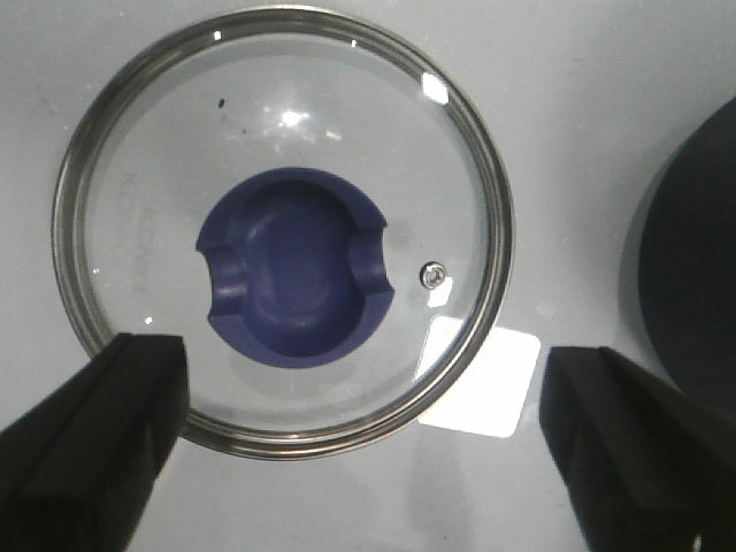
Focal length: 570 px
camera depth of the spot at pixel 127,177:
207 millimeters
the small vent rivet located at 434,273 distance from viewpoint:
225 millimeters
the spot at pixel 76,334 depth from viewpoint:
208 millimeters
